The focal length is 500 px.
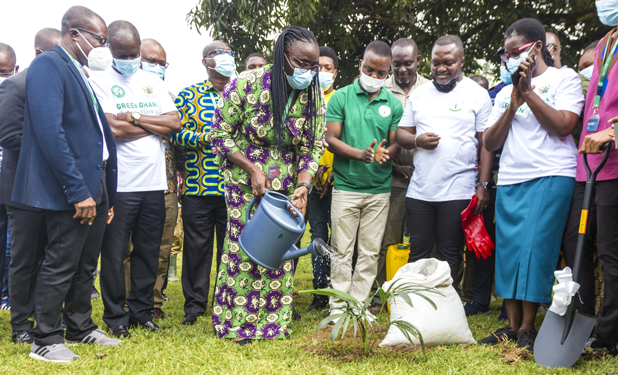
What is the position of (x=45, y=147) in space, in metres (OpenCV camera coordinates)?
(-1.55, -0.24, 2.95)

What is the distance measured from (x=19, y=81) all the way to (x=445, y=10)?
26.9 feet

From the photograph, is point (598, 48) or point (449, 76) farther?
point (449, 76)

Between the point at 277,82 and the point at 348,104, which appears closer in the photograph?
the point at 277,82

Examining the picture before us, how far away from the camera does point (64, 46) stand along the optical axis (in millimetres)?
3209

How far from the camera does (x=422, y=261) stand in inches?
143

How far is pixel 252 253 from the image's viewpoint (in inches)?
128

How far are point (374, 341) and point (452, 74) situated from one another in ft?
7.27

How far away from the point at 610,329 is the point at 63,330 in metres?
3.42

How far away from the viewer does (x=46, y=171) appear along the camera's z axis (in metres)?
3.05

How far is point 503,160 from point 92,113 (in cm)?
280

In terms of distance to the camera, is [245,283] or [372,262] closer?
[245,283]

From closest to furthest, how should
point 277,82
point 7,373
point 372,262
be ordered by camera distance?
point 7,373 → point 277,82 → point 372,262

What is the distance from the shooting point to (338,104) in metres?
4.34

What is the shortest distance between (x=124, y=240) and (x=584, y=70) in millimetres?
3855

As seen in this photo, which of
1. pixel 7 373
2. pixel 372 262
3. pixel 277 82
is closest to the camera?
pixel 7 373

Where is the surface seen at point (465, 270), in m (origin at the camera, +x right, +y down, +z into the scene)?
(1.46, 0.78, 4.69)

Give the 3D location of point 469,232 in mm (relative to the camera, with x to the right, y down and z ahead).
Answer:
(1258, 354, 3928)

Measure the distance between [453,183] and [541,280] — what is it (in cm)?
102

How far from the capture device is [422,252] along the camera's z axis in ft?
13.4

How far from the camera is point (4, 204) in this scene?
12.5ft

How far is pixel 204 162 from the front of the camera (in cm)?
423

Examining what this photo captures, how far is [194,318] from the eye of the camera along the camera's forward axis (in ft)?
13.5
